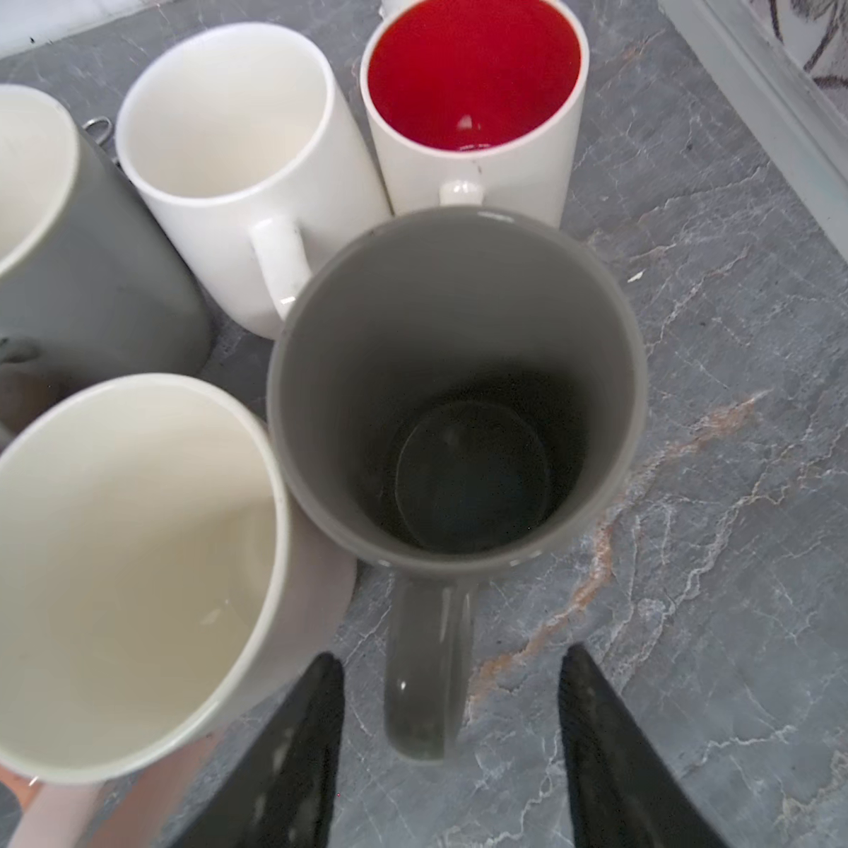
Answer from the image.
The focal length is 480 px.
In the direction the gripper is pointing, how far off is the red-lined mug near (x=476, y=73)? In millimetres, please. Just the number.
183
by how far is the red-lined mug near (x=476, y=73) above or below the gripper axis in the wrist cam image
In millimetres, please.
up: 115
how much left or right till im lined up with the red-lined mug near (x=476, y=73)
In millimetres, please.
right: 15
